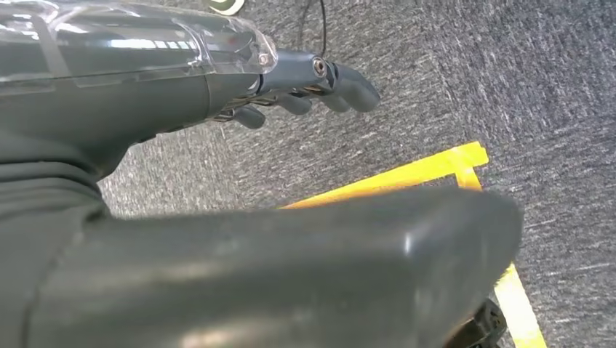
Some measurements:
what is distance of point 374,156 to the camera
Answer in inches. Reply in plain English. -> I'd estimate 23.9 inches.
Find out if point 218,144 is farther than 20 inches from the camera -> Yes.
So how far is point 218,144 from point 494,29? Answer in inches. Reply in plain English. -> It comes to 23.7 inches.
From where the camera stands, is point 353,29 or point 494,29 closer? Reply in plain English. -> That would be point 494,29.
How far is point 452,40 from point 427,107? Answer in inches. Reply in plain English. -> I'd say 5.1 inches.
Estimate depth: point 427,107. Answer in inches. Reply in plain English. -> I'd say 22.6 inches.
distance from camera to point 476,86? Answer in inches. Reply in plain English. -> 21.6 inches from the camera.
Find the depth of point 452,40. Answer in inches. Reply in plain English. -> It's about 22.2 inches away.
